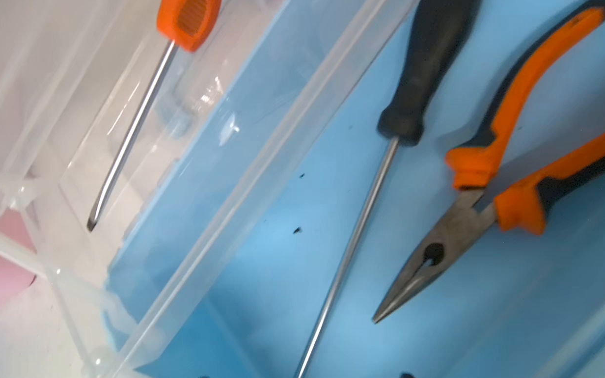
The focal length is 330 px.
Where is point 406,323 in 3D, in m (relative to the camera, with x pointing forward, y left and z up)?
(0.165, -0.052, -0.063)

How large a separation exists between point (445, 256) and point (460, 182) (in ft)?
0.105

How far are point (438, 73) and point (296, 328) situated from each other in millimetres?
145

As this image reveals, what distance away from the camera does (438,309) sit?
160 millimetres

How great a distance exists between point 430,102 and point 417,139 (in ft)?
0.081

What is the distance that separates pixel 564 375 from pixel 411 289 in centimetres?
7.1

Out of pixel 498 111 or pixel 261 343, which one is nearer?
pixel 498 111

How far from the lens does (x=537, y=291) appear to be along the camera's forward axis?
0.145 metres

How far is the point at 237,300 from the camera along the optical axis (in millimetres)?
203

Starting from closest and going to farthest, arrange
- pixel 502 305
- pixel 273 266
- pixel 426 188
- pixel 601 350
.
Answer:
pixel 601 350 → pixel 502 305 → pixel 426 188 → pixel 273 266

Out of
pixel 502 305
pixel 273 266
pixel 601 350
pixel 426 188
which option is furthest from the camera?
pixel 273 266

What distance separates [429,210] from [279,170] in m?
0.090

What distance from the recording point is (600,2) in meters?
0.150

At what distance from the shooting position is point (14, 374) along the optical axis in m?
0.285

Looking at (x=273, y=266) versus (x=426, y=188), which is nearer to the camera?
(x=426, y=188)

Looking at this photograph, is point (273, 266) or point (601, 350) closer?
point (601, 350)

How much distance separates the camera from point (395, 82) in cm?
18.9

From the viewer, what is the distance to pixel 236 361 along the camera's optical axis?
0.190 meters

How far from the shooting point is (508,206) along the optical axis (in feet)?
0.462

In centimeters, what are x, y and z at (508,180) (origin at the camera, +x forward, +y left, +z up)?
(15.8, -9.6, 0.3)

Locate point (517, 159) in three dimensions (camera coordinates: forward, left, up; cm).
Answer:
(15.9, -10.0, 1.2)

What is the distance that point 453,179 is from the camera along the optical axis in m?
0.168

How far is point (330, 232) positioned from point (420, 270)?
0.173 feet
